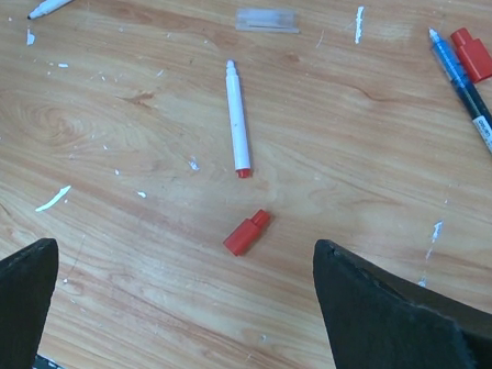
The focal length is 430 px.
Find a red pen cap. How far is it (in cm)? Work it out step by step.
Location: (243, 236)
Endpoints: (230, 250), (267, 213)
Apparent size = √((267 − 230)² + (250 − 213)²) = 52 px
Actual size ≈ 3.3 cm
Depth = focal length × actual size / apparent size = 430 × 3.3 / 52 = 27.3 cm
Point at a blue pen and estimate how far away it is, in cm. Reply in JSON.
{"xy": [480, 113], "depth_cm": 25.0}
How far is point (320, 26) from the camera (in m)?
0.289
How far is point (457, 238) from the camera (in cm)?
25.3
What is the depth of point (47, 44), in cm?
34.3
